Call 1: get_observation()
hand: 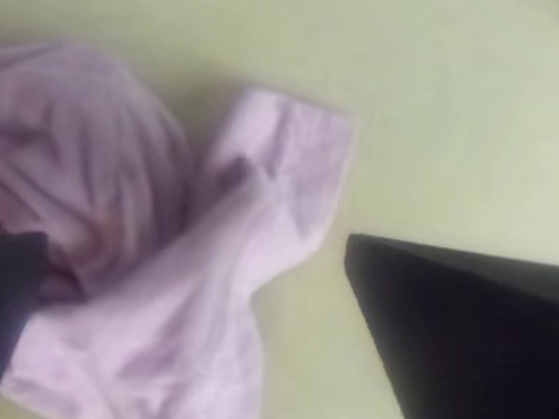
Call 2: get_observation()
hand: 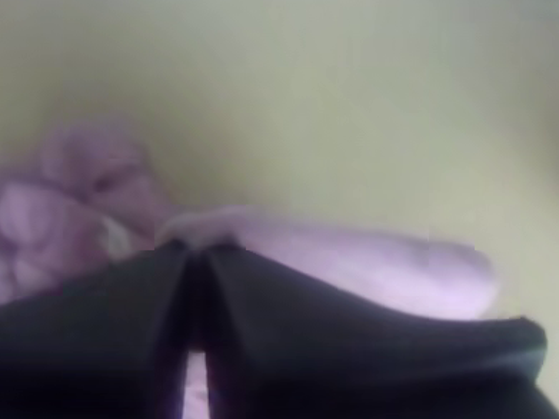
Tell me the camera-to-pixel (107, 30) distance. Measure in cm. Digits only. 49
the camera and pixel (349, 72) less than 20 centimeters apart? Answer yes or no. no
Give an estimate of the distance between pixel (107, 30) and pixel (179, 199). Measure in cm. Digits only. 25
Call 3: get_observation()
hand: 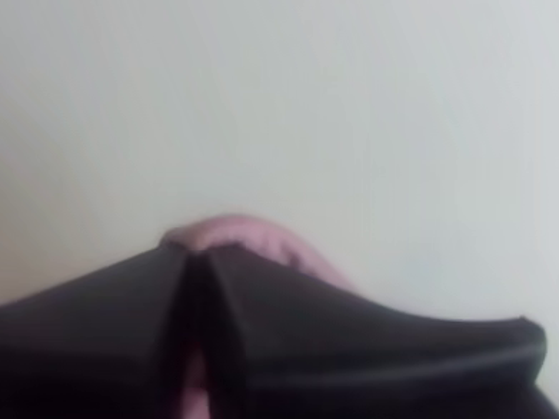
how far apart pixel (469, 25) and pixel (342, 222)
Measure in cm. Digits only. 29
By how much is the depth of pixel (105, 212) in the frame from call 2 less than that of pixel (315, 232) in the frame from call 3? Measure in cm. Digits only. 33
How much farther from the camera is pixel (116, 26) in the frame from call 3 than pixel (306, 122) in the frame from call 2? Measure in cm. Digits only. 24
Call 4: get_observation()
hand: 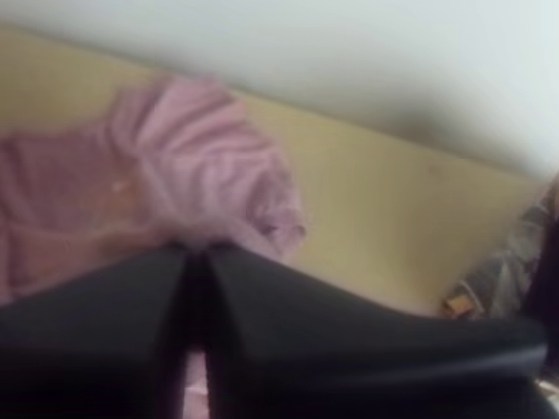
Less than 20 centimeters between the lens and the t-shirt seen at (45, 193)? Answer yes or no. no
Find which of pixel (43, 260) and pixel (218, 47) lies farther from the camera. pixel (218, 47)
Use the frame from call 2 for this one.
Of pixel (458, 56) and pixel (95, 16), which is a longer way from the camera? pixel (95, 16)
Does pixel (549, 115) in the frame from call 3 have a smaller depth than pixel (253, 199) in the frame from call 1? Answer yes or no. no
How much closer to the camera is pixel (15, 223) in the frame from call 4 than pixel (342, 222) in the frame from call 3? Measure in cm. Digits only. 22
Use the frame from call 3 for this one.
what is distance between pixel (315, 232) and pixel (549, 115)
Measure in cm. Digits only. 34
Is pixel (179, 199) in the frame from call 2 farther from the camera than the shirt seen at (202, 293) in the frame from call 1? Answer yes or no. yes
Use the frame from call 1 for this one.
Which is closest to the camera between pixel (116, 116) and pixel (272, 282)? pixel (116, 116)
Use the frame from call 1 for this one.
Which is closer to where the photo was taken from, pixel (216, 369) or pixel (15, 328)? pixel (15, 328)
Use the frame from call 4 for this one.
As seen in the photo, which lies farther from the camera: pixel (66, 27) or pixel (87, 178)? pixel (66, 27)
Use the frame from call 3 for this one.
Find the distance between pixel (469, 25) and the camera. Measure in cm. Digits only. 51
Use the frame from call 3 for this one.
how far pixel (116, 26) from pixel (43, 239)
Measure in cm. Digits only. 40
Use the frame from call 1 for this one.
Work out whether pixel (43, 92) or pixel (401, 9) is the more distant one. pixel (401, 9)
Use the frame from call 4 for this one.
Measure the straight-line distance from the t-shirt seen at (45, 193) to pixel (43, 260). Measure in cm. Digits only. 8
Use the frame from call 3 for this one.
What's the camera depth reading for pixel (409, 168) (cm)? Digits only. 59
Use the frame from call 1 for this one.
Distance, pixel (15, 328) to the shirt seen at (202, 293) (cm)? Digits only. 4
